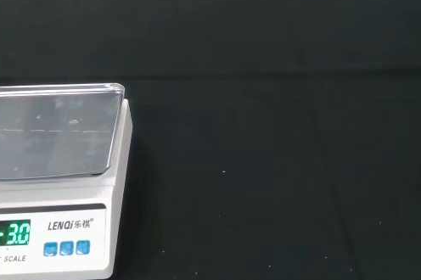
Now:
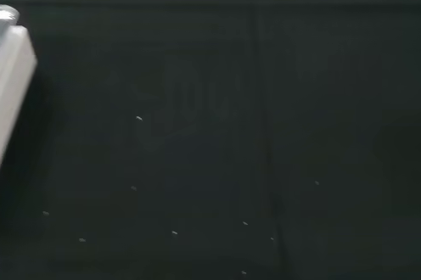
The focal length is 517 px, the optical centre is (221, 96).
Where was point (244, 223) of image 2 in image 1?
[327, 257]
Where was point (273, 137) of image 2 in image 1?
[340, 184]
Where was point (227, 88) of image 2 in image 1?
[295, 144]
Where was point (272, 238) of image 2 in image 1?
[351, 268]
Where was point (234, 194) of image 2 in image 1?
[315, 233]
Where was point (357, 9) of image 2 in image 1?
[396, 74]
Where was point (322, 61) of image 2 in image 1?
[372, 119]
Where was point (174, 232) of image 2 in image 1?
[270, 265]
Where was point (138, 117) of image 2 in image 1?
[225, 171]
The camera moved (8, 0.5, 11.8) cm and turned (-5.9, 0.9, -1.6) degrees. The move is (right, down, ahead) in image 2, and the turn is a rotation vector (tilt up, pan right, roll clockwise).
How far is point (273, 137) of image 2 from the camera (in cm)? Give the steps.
In image 1: (340, 184)
Lens distortion: small
Corrected for the turn = (340, 184) rotated by (5.9, -0.9, 1.6) degrees = (328, 133)
Shift in x = 328 - 273 = 55 px
Pixels from centre = 328 - 221 = 107 px
Depth = (focal length · move right - pixels from centre · move ahead) / shift = (517 · 8 - 107 · 11.8) / 55 = (4136 - 1262.6) / 55 = 2873.4 / 55 = 52.2 cm
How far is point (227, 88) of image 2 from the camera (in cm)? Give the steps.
In image 1: (295, 144)
Lens distortion: small
Corrected for the turn = (295, 144) rotated by (5.9, -0.9, 1.6) degrees = (286, 93)
Shift in x = 286 - 227 = 59 px
Pixels from centre = 286 - 221 = 65 px
Depth = (focal length · move right - pixels from centre · move ahead) / shift = (517 · 8 - 65 · 11.8) / 59 = (4136 - 767) / 59 = 3369 / 59 = 57.1 cm
